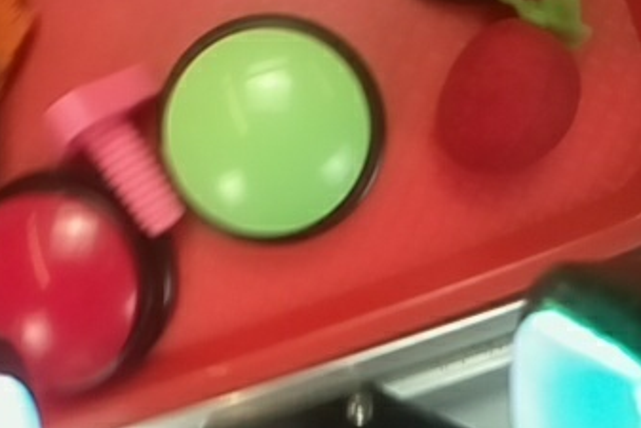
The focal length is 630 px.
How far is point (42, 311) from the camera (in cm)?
22.5
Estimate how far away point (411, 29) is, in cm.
24.5
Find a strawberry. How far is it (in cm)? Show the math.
Pixel: (508, 96)
Edge pixels: (449, 73), (579, 88)
Apparent size = sqrt((579 - 449)^2 + (88 - 73)^2) = 131 px
Physical size ≈ 4.3 cm
Depth = focal length * physical size / apparent size = 630 * 4.3 / 131 = 20.7 cm
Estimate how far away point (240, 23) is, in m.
0.23
